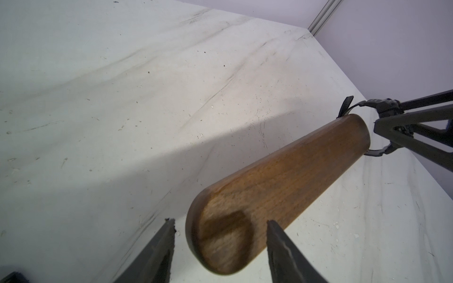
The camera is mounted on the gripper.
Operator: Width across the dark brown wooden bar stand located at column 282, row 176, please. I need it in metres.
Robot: Looks like 0.052 m.
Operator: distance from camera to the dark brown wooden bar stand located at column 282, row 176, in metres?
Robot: I'd estimate 0.125 m.
